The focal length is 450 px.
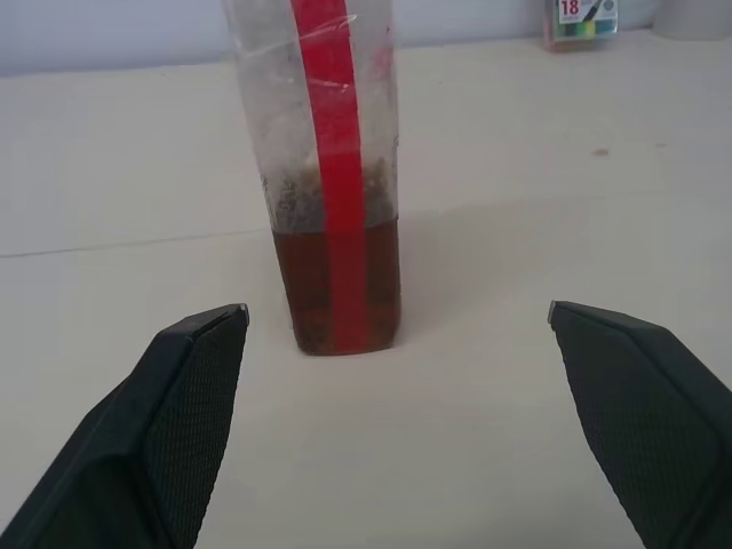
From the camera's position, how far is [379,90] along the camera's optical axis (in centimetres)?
13.1

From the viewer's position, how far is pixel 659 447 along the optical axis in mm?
67

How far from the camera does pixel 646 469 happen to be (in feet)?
0.227

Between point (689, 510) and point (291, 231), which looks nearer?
point (689, 510)

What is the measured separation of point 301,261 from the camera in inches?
6.14

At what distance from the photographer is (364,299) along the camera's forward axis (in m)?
0.164

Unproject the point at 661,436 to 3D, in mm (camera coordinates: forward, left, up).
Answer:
(66, -43, -24)

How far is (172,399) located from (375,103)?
101 millimetres

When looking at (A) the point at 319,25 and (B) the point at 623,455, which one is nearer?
(B) the point at 623,455

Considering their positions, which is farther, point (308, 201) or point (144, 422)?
point (308, 201)

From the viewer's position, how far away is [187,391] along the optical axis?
69 mm

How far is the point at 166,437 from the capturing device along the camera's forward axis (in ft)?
0.204

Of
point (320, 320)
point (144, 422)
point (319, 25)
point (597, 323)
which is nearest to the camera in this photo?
point (144, 422)

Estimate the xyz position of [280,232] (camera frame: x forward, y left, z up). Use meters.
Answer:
(0.151, 0.029, 0.015)

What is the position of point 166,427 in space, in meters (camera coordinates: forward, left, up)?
(0.063, 0.028, -0.021)

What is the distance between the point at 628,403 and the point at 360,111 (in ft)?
0.330

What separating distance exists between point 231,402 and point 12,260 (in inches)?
9.18

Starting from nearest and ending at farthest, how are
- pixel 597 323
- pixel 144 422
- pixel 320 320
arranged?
1. pixel 144 422
2. pixel 597 323
3. pixel 320 320

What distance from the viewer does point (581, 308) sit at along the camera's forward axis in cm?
9.4

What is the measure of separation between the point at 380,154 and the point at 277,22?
0.152 ft

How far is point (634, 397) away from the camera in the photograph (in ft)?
0.236

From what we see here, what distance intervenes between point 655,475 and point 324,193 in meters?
0.110
